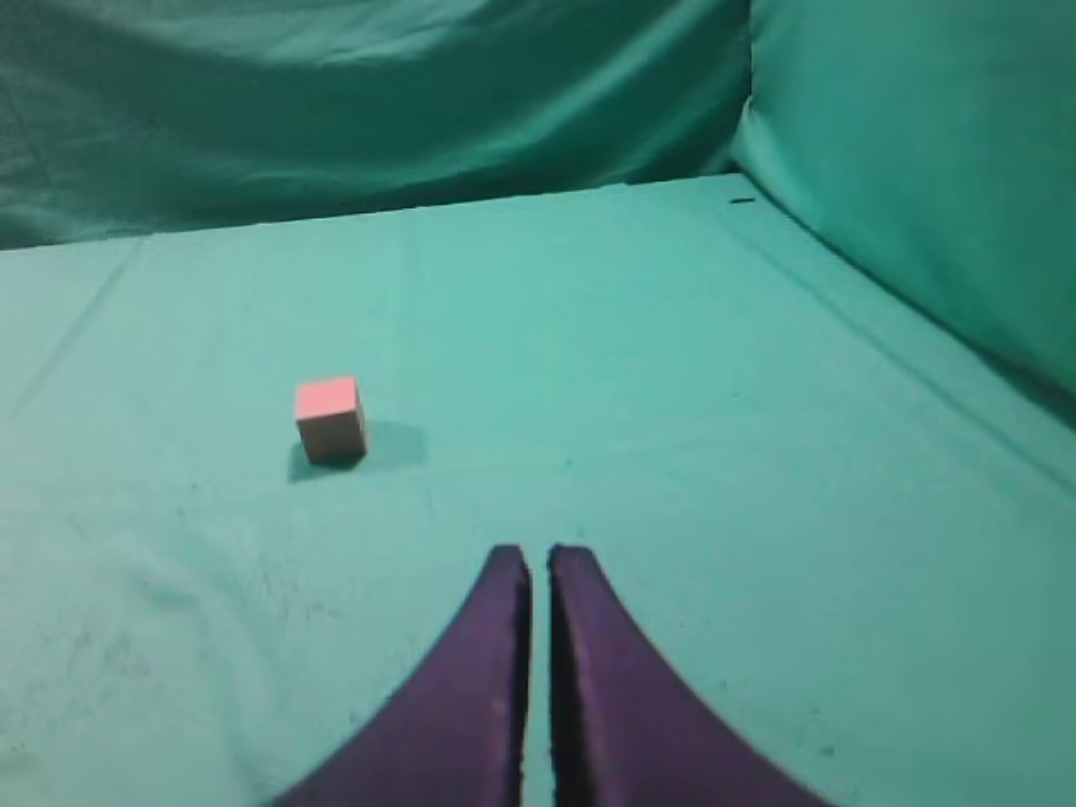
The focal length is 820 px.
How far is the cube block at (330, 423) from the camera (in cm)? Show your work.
Actual size ≈ 4.3 cm
Edge pixels: (322, 380), (339, 466)
Size in pixels = √((339 - 322)² + (466 - 380)²) = 88 px
Depth = focal length · actual size / size in pixels = 820 · 4.3 / 88 = 40.1 cm
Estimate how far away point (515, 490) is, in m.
0.371
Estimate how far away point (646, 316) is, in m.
0.488
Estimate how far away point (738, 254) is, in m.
0.541
